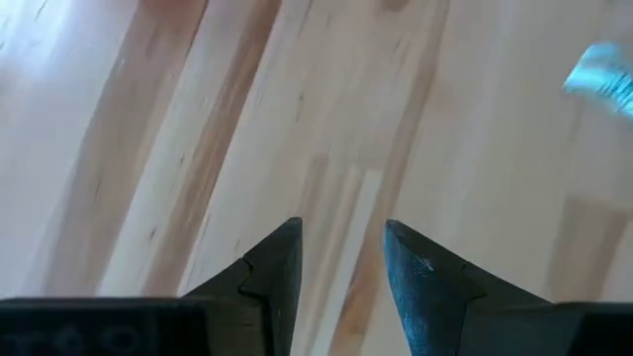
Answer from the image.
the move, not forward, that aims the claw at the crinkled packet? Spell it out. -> Right fourteen centimetres; up five centimetres.
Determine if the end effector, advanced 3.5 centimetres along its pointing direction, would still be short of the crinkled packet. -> Yes.
